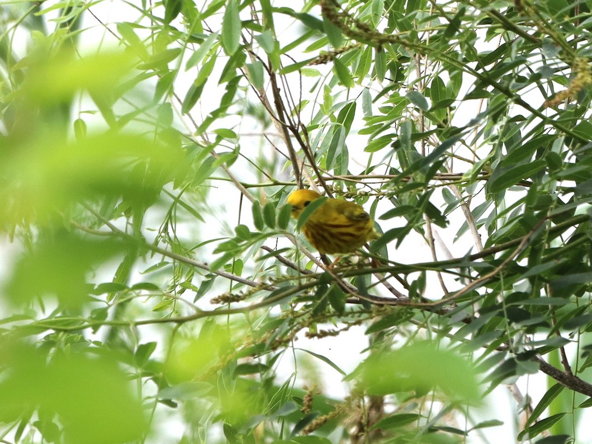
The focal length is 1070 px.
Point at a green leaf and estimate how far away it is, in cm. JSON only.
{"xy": [513, 174], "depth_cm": 96.4}
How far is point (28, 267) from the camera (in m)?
0.53
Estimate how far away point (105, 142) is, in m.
0.53
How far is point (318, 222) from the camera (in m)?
1.30
